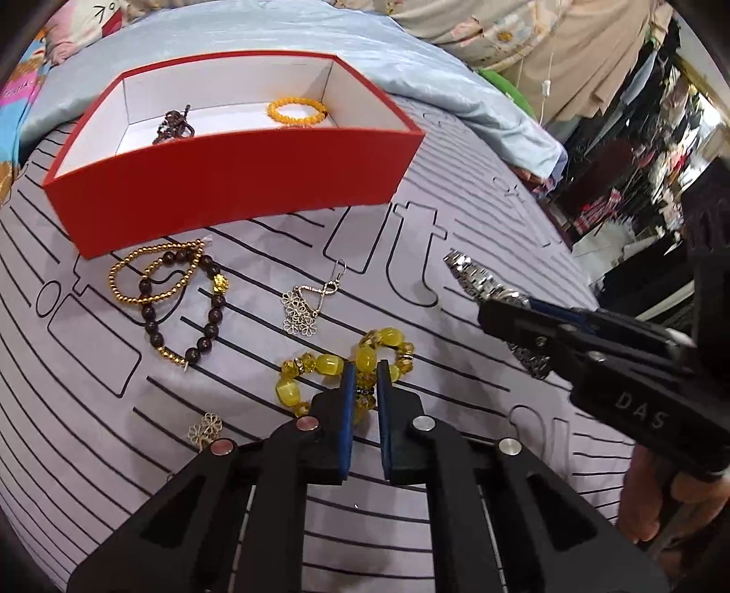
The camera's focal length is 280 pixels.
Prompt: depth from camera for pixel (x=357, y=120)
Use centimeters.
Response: 21.6

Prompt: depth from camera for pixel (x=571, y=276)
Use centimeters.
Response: 26.5

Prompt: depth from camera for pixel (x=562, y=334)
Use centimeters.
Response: 9.3

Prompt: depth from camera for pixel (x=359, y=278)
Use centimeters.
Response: 17.0

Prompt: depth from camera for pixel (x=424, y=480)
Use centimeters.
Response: 6.6

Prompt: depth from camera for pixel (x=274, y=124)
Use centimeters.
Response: 21.9

